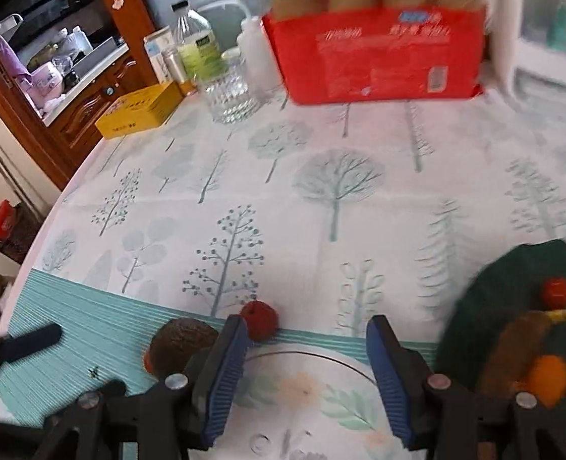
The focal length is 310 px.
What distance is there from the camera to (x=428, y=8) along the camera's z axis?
25.8 centimetres

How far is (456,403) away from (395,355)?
1.11 inches

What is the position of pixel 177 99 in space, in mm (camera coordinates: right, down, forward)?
(-216, -263, 560)

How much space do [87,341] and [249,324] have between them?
0.218 metres

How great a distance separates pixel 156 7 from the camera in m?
0.503

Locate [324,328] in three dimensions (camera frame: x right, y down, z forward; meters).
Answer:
(0.032, 0.079, 0.237)

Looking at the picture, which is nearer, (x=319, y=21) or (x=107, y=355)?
(x=107, y=355)

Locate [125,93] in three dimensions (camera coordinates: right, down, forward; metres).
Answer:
(-0.889, -0.766, 1.444)

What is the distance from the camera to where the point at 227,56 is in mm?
496

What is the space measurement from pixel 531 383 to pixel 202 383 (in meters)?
0.198

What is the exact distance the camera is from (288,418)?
201 mm

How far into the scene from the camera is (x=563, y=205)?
0.748 feet

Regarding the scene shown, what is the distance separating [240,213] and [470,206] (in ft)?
0.789

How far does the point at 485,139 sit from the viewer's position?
1.012 ft

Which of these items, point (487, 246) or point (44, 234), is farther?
point (44, 234)

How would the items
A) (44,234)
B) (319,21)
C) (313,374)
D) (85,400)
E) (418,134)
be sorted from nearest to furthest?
1. (85,400)
2. (313,374)
3. (319,21)
4. (418,134)
5. (44,234)

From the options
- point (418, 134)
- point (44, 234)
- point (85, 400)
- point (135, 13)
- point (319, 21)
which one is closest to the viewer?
point (85, 400)

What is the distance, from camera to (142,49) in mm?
569

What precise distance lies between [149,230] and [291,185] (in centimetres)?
18.5

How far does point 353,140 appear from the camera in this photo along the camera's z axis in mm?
358

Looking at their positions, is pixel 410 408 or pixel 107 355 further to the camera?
pixel 107 355

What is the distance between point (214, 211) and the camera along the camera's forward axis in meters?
0.348

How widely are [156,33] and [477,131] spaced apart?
2.093 feet
